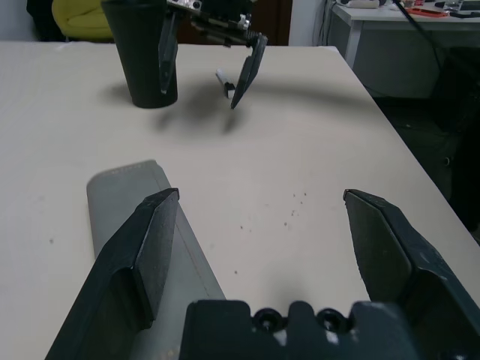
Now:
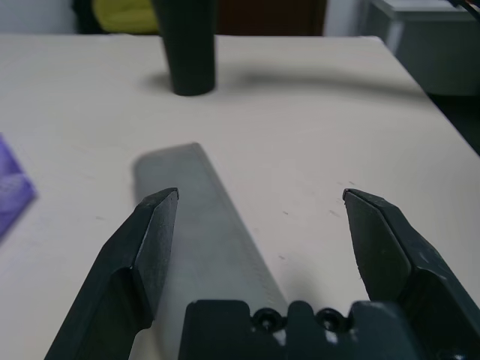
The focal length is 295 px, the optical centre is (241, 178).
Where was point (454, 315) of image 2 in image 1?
on the gripper
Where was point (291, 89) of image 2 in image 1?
[251, 100]
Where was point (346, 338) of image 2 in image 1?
on the gripper
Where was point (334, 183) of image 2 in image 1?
[289, 195]
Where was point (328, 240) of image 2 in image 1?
[282, 253]
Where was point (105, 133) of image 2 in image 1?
[59, 150]
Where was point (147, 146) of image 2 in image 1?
[104, 162]
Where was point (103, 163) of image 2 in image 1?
[57, 182]
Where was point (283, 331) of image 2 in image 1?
on the gripper
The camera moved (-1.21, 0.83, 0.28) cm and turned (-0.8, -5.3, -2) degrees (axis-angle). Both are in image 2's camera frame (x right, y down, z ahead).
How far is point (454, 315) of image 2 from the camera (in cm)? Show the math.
In image 1: it moves with the camera, so can't triangulate
Depth by eye ≈ 6.7 cm
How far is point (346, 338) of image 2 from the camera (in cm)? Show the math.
In image 1: it moves with the camera, so can't triangulate
Depth by eye ≈ 5.4 cm
